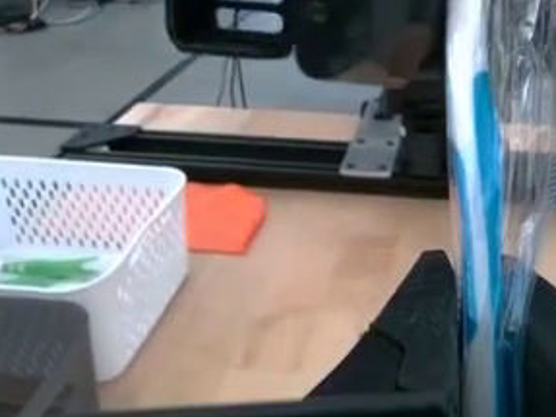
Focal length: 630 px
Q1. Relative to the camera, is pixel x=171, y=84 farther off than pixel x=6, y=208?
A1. Yes.

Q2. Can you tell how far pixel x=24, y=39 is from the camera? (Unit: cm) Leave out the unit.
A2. 399.9

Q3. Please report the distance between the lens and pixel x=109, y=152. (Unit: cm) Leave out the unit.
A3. 70.5

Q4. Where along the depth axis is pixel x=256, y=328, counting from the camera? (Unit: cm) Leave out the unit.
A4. 47.2

